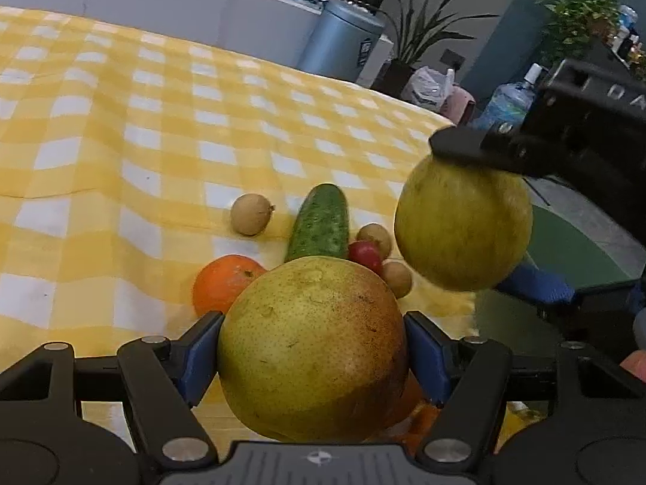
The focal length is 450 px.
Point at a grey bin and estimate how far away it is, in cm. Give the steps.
Pixel: (344, 36)
Edges: (313, 31), (369, 56)
Apparent span = sqrt((369 - 313)**2 + (56 - 31)**2) = 61 px
True span ~ 23.0 cm
Depth = focal length * true span / apparent span = 450 * 23.0 / 61 = 169.7 cm
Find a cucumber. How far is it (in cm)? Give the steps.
Pixel: (321, 228)
Edges: (294, 223), (348, 220)
Apparent span = sqrt((348 - 294)**2 + (223 - 220)**2) = 54 px
True span ~ 3.4 cm
Depth = focal length * true span / apparent span = 450 * 3.4 / 54 = 28.3 cm
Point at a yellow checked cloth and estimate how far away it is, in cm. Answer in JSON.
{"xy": [42, 177], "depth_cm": 23.0}
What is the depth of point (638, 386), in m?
0.067
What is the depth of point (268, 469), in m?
0.055
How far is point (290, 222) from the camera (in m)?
0.315
